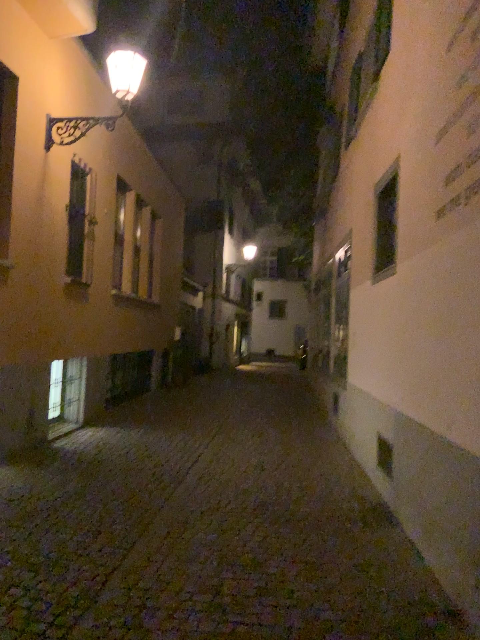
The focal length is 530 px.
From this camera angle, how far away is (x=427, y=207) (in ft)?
12.8

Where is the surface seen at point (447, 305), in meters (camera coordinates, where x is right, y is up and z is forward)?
(1.34, 0.05, 3.42)

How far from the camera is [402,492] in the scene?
13.9 feet

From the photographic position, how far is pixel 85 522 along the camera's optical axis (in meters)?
4.08

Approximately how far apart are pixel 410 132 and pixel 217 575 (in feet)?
12.4

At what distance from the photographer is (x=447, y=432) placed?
129 inches

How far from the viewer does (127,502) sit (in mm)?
4559

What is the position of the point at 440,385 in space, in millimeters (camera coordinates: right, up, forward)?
(1311, -470, 3477)

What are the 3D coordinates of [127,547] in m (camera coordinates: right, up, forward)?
(-0.77, -1.63, 3.70)

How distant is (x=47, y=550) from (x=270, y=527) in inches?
63.6

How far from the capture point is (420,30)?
14.5ft

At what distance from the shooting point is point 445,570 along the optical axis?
3061 millimetres

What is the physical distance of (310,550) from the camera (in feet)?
12.2

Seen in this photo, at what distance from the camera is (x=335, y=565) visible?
3.49 m
